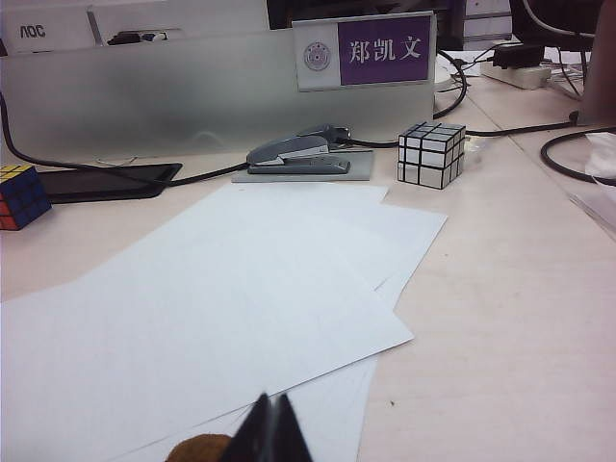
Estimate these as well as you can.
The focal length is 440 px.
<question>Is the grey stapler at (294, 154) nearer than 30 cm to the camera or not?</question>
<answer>No.</answer>
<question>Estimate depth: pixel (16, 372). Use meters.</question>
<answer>Roughly 0.314 m from the viewpoint.</answer>
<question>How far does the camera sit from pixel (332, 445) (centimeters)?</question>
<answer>Estimated at 24.5 cm.</answer>
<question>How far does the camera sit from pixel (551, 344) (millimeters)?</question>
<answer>It's roughly 292 mm from the lens.</answer>
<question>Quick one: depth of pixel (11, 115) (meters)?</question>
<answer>It's about 0.665 m away.</answer>
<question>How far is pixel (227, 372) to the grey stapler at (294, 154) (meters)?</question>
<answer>~0.331 m</answer>
